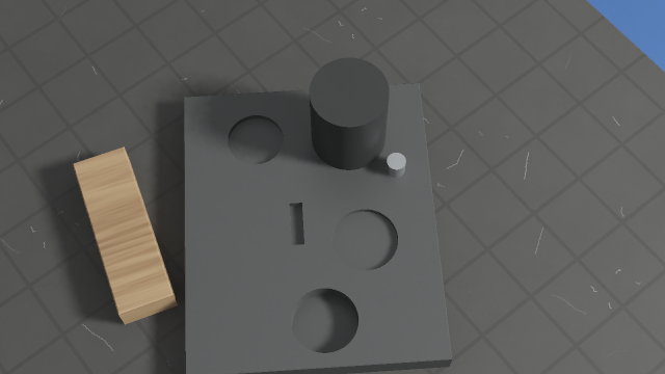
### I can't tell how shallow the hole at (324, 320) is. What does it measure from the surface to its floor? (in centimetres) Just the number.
1.4

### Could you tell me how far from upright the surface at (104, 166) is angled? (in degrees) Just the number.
90

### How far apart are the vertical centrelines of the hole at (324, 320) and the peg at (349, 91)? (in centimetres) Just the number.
13.4

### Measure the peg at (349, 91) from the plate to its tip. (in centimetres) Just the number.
6.2

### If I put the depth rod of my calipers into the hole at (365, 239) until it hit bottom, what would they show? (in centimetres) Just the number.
0.4

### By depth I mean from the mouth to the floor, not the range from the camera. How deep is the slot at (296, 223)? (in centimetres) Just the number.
0.5

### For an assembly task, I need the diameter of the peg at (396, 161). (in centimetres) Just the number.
1.3

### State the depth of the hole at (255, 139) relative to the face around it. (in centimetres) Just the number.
0.5

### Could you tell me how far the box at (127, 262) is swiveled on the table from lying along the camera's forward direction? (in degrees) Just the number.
20

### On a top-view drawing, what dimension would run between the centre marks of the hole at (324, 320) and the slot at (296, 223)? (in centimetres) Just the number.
7.0

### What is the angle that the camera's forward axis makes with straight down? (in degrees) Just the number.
25

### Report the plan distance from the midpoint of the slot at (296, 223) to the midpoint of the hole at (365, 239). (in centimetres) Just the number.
4.7

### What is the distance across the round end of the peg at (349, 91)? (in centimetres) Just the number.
5.2

